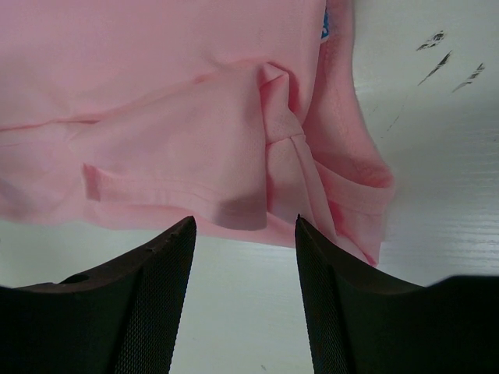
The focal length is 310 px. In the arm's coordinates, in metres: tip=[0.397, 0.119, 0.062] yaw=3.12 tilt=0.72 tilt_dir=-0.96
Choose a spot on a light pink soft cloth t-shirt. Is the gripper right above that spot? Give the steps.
Light pink soft cloth t-shirt: pixel (156, 101)
Where the gripper would land: (261, 211)
Gap right in the picture ≈ -0.081 m
Gap up in the picture ≈ 0.055 m
Picture right, in the arm's axes = (cos(yaw), sin(yaw)) = (cos(3.12), sin(3.12)) = (-1.000, 0.022)
Picture up, in the arm's axes = (-sin(yaw), cos(yaw)) = (-0.022, -1.000)
Move = gap right × picture right + gap up × picture up = -0.081 × (-1.000, 0.022) + 0.055 × (-0.022, -1.000) = (0.080, -0.057) m
New position = tip + move = (0.397, 0.119) + (0.080, -0.057) = (0.477, 0.062) m
Length of the move = √(0.080² + (-0.057)²) = 0.098 m
Lined up (within 0.02 m)? 0.098 ≥ 0.02, so no
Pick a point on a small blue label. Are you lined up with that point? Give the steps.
Small blue label: pixel (325, 22)
Where the gripper would land: (261, 211)
Gap right in the picture ≈ 0.023 m
Gap up in the picture ≈ 0.093 m
Picture right, in the arm's axes = (cos(yaw), sin(yaw)) = (cos(3.12), sin(3.12)) = (-1.000, 0.022)
Picture up, in the arm's axes = (-sin(yaw), cos(yaw)) = (-0.022, -1.000)
Move = gap right × picture right + gap up × picture up = 0.023 × (-1.000, 0.022) + 0.093 × (-0.022, -1.000) = (-0.025, -0.092) m
New position = tip + move = (0.397, 0.119) + (-0.025, -0.092) = (0.372, 0.027) m
Length of the move = √((-0.025)² + (-0.092)²) = 0.095 m
Lined up (within 0.02 m)? 0.095 ≥ 0.02, so no
